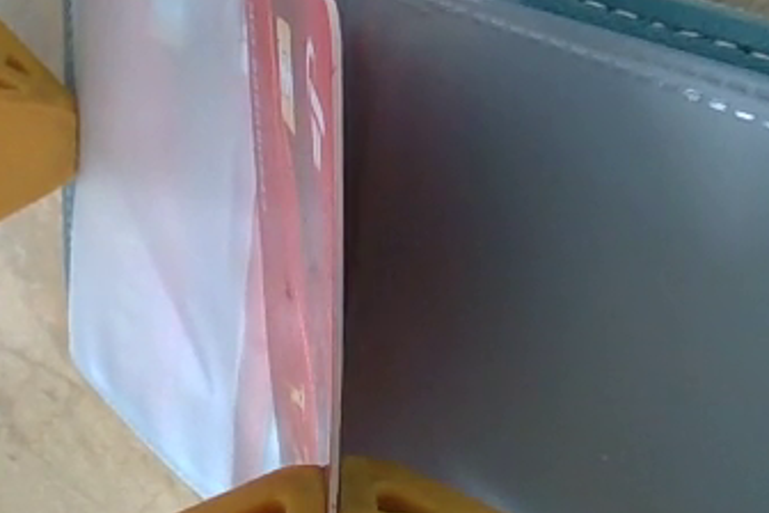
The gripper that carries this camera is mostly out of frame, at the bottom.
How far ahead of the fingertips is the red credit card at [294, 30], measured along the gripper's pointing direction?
approx. 0.034 m
